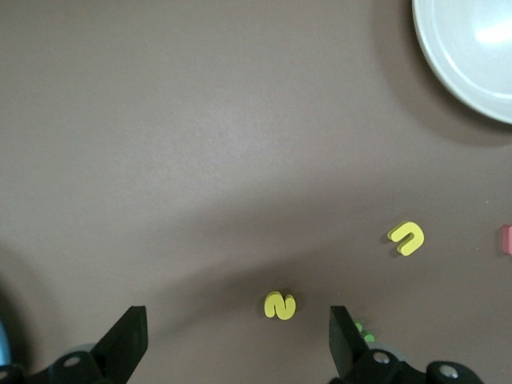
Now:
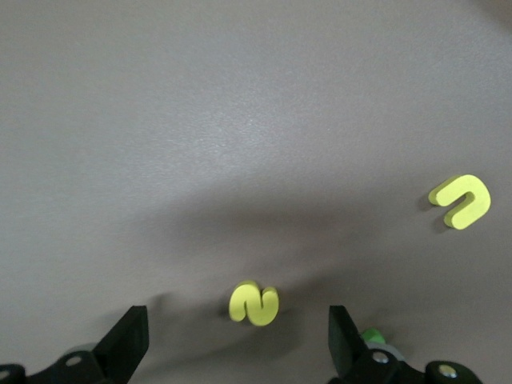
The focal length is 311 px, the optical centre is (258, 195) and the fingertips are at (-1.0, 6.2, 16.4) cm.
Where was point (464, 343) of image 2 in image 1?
[412, 328]
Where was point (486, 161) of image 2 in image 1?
[422, 214]
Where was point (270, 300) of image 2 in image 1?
[290, 303]
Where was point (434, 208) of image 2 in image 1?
[391, 242]
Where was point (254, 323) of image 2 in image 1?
[280, 318]
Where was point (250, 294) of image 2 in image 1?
[277, 300]
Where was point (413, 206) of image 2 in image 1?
[377, 240]
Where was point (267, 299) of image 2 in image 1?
[288, 303]
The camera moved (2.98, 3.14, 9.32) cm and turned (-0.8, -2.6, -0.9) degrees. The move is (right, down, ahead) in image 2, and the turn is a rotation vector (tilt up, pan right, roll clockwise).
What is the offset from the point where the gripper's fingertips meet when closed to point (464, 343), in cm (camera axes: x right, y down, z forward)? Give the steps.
Match in image 1: (412, 328)
Lens distortion: small
With the camera's turn undone = (412, 328) rotated by (0.8, 2.6, 0.9) degrees = (427, 329)
Parallax in x = 427 - 464 = -37 px
Pixels from centre = 427 - 258 = 169 px
Depth = (focal length * move right - pixels from centre * move ahead) / parallax = (311 * 2.98 - 169 * 9.32) / (-37) = (926.78 - 1575.08) / (-37) = -648.3 / (-37) = 17.5 cm
Right of the camera ≈ 11.7 cm
Down from the camera ≈ 8.5 cm
Offset = (right, down, depth) - fingertips = (11.7, 8.5, 17.5) - (-1.0, 6.2, 16.4) = (12.7, 2.3, 1.1) cm
Is that point where the fingertips would close? no
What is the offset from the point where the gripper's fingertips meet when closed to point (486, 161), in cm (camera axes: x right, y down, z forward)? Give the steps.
Match in image 1: (422, 214)
Lens distortion: small
With the camera's turn undone = (422, 214) rotated by (0.8, 2.6, 0.9) degrees = (440, 213)
Parallax in y = 213 - 161 = 52 px
Pixels from centre = 213 - 195 = 18 px
Depth = (focal length * move down - pixels from centre * move ahead) / parallax = (311 * 3.14 - 18 * 9.32) / 52 = (976.54 - 167.76) / 52 = 808.78 / 52 = 15.6 cm
Right of the camera ≈ 11.6 cm
Down from the camera ≈ -1.7 cm
Offset = (right, down, depth) - fingertips = (11.6, -1.7, 15.6) - (-1.0, 6.2, 16.4) = (12.6, -7.9, -0.8) cm
Is that point where the fingertips would close? no
